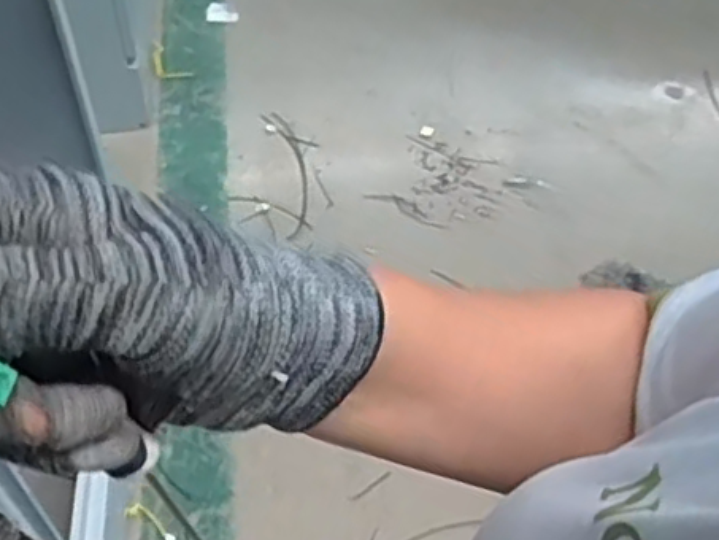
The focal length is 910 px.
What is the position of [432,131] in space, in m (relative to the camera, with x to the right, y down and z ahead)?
(0.150, -0.291, 1.900)

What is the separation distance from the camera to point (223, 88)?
1.998m

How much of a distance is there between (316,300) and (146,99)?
168.5 cm

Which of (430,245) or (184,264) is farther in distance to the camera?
(430,245)

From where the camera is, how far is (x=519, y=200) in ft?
5.951

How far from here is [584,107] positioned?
192.7 cm

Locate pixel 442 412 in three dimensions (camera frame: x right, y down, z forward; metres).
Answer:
(0.028, 0.049, 0.313)

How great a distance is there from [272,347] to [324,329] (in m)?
0.022

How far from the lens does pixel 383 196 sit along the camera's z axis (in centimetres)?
181.1

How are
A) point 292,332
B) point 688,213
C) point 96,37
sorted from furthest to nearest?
point 688,213 > point 96,37 > point 292,332

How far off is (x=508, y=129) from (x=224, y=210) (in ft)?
1.987

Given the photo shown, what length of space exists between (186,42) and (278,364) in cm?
193.7

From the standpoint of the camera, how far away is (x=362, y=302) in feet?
0.894

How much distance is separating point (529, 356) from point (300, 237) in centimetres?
144.7

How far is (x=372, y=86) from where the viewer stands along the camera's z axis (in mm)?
1913

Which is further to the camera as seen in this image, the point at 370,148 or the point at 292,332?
the point at 370,148

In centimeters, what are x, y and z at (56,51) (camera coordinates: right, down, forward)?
(-43.3, -31.2, 127.1)

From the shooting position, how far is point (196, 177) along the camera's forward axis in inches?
72.30

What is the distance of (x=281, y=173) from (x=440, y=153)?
1.078 ft

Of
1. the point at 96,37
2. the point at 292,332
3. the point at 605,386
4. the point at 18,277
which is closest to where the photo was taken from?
the point at 18,277

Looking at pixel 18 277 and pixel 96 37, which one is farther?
pixel 96 37

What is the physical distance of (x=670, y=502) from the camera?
9.94 inches

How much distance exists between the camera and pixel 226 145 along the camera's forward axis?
189.8 cm
